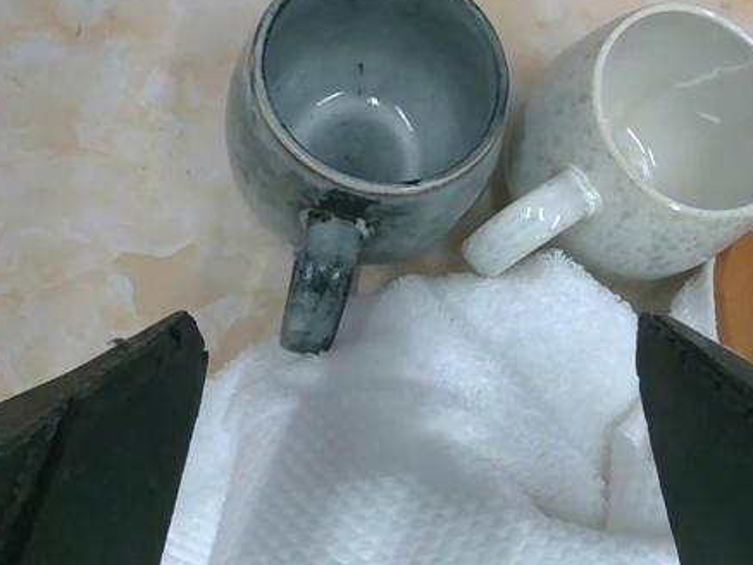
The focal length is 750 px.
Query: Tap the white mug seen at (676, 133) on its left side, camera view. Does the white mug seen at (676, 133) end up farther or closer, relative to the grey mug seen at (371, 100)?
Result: farther
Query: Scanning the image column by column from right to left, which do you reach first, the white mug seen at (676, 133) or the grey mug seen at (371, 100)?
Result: the white mug
